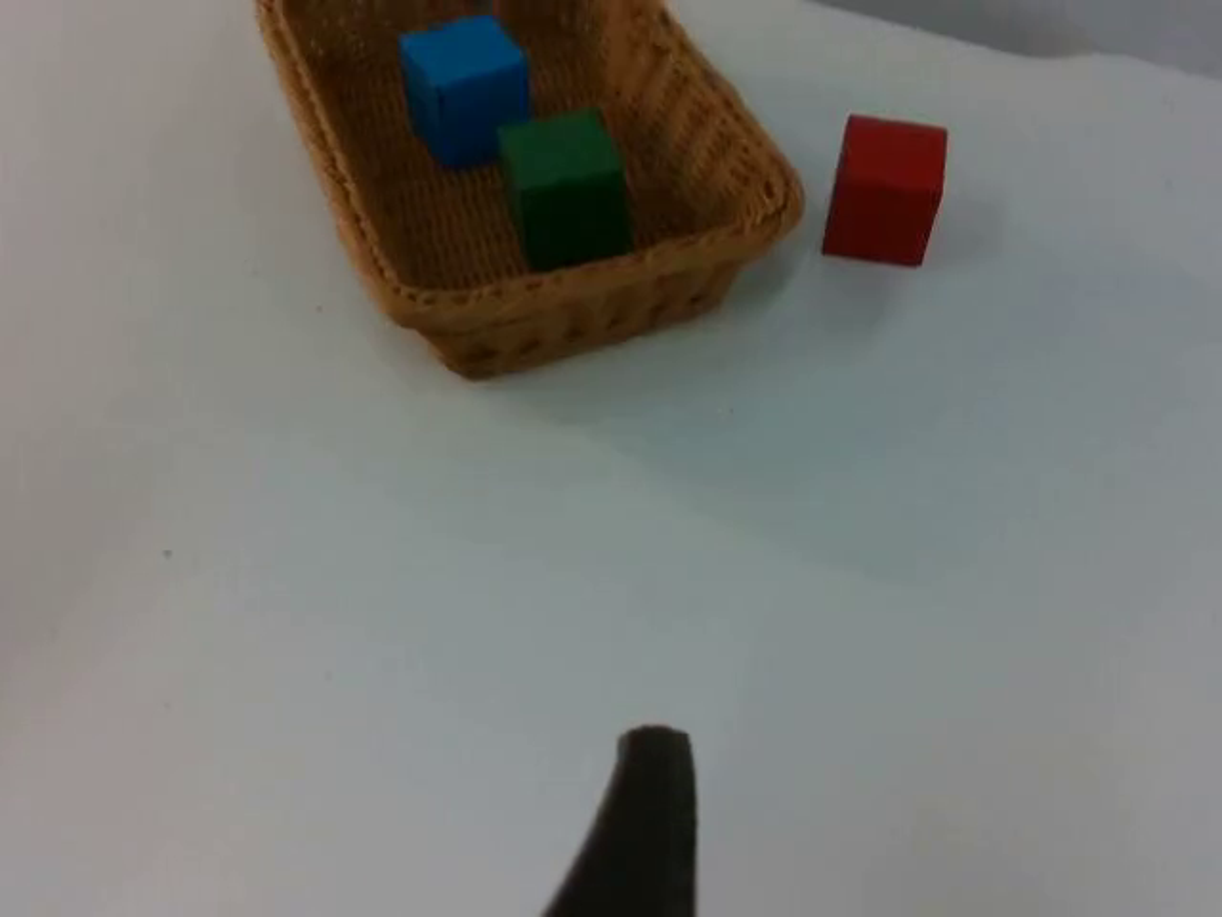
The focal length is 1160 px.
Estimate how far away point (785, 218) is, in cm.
49.1
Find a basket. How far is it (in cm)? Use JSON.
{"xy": [575, 316], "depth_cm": 49.8}
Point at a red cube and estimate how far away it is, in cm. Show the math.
Location: (883, 186)
Edges: (875, 261), (899, 121)
Apparent size = sqrt((899 - 875)^2 + (261 - 121)^2) = 142 px
Actual size: about 6.6 cm
Distance from the camera = focal length * actual size / apparent size = 1160 * 6.6 / 142 = 53.9 cm
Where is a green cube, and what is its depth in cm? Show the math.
Location: (564, 182)
Edges: (510, 201), (624, 177)
Apparent size = sqrt((624 - 510)^2 + (201 - 177)^2) = 116 px
Actual size: about 5.2 cm
Distance from the camera = focal length * actual size / apparent size = 1160 * 5.2 / 116 = 52.0 cm
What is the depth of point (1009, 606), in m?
0.451
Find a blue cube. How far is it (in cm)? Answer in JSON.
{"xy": [463, 86], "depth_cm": 56.2}
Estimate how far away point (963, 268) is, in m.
0.572
